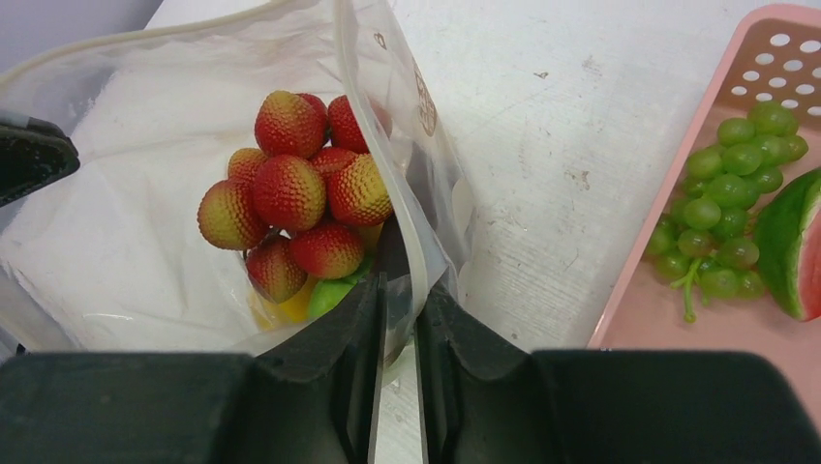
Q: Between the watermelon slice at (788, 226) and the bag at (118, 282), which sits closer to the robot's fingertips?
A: watermelon slice
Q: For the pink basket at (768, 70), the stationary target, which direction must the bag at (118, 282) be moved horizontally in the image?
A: right
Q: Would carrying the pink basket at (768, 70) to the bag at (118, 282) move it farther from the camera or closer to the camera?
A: farther
